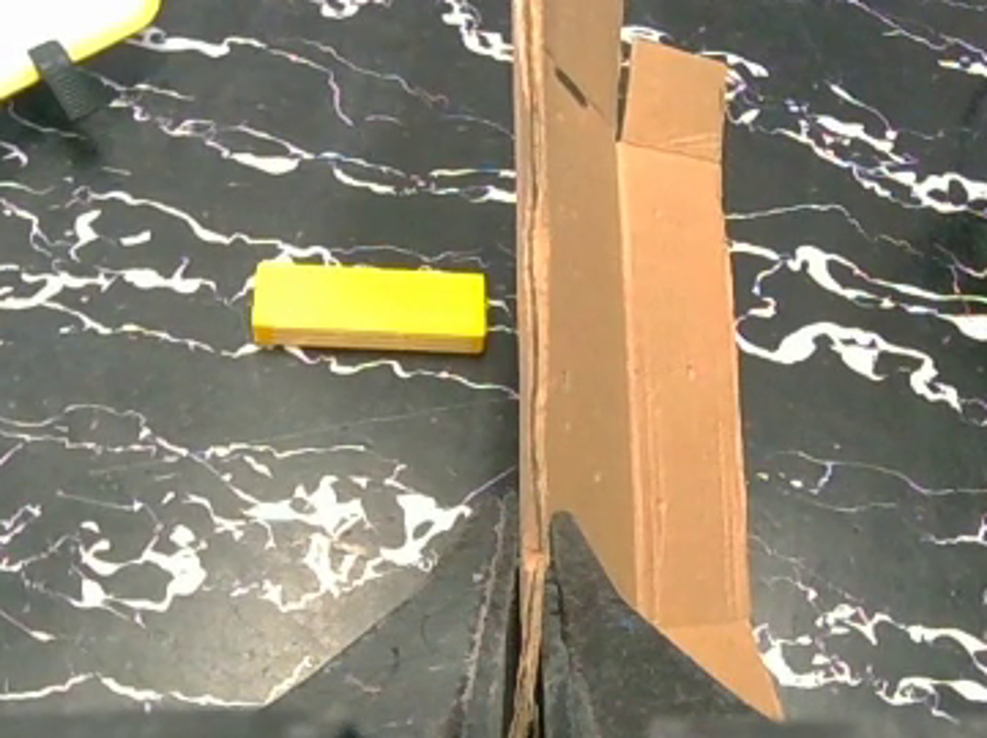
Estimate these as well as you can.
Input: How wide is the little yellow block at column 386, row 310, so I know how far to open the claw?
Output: Roughly 31 mm.
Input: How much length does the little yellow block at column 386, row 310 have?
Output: 86 mm.
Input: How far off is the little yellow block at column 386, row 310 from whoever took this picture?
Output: Maybe 407 mm.
